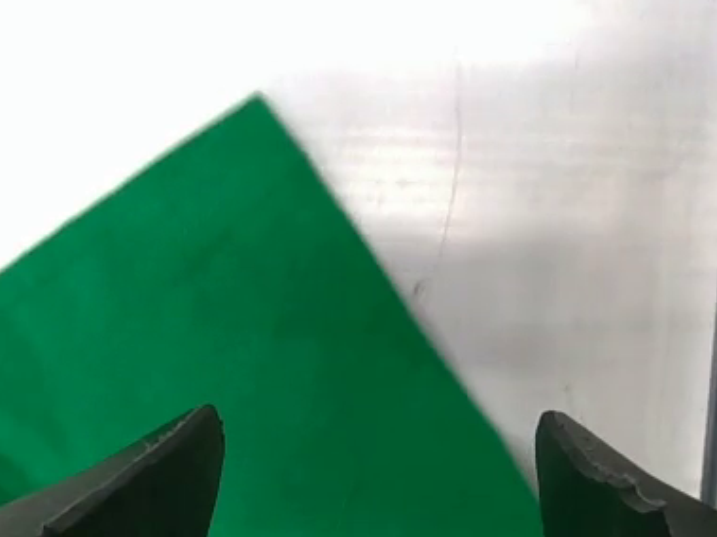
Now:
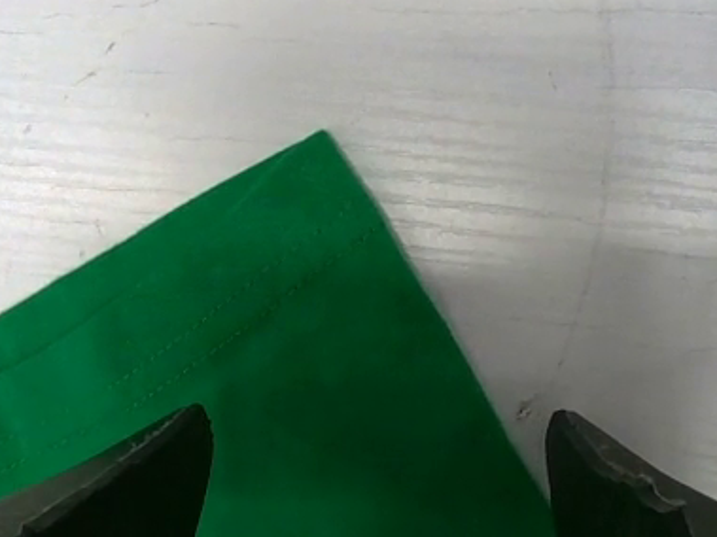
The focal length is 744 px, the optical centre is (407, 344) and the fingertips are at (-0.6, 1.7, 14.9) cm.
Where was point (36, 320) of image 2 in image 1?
[50, 256]
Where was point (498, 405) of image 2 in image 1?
[400, 287]
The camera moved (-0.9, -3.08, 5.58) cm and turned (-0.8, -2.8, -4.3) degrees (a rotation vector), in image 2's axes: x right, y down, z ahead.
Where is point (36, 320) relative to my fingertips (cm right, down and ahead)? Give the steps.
Same point in image 1: (50, 256)
Lens distortion: small
Corrected for the turn = (50, 256) rotated by (0.8, 2.8, 4.3) degrees = (101, 223)
Disparity in y = 223 - 320 = -97 px
Pixels from centre = 223 - 344 = -121 px
Depth = (focal length * move down - pixels from centre * move ahead) / disparity = (744 * (-3.08) - (-121) * 5.58) / (-97) = (-2291.52 - (-675.18)) / (-97) = -1616.34 / (-97) = 16.7 cm
Right of the camera = (x - centre x) * depth / focal length = (36 - 407) * 16.7 / 744 = -8.3 cm
Down from the camera = (y - centre y) * depth / focal length = (320 - 344) * 16.7 / 744 = -0.5 cm
Offset = (right, down, depth) - fingertips = (-8.3, -0.5, 16.7) - (-0.6, 1.7, 14.9) = (-7.7, -2.2, 1.8) cm
If I closed now, would that point be between the fingertips? no
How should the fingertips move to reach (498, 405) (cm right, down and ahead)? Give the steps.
Same point in image 1: (400, 287)
Lens distortion: small
Corrected for the turn = (400, 287) rotated by (0.8, 2.8, 4.3) degrees = (441, 277)
Disparity in y = 277 - 405 = -128 px
Pixels from centre = 277 - 344 = -67 px
Depth = (focal length * move down - pixels from centre * move ahead) / disparity = (744 * (-3.08) - (-67) * 5.58) / (-128) = (-2291.52 - (-373.86)) / (-128) = -1917.66 / (-128) = 15.0 cm
Right of the camera = (x - centre x) * depth / focal length = (498 - 407) * 15.0 / 744 = 1.8 cm
Down from the camera = (y - centre y) * depth / focal length = (405 - 344) * 15.0 / 744 = 1.2 cm
Offset = (right, down, depth) - fingertips = (1.8, 1.2, 15.0) - (-0.6, 1.7, 14.9) = (2.4, -0.5, 0.1) cm
If I closed now, would that point be between the fingertips? maybe
